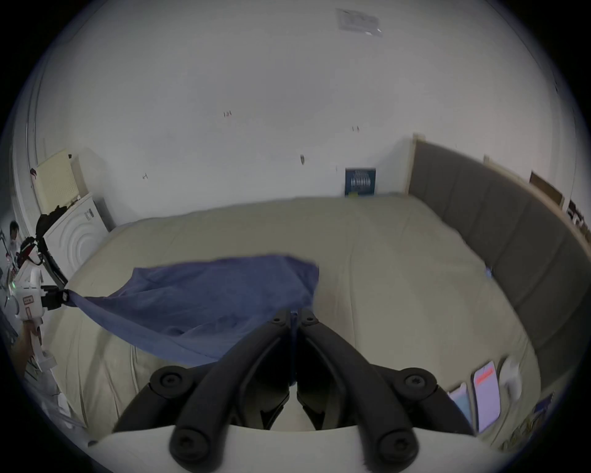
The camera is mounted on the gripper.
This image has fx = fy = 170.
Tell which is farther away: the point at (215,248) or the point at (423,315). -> The point at (215,248) is more distant.
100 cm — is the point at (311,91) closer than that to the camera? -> yep
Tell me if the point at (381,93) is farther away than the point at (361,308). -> yep
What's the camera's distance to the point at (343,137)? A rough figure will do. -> Approximately 75 cm.
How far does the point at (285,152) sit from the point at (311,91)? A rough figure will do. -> Around 33 cm, point to point.
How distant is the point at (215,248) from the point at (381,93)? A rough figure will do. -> That's roughly 102 cm.
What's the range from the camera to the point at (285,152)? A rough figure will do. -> It's about 79 cm away.
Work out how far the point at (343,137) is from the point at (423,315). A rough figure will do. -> I get 80 cm.
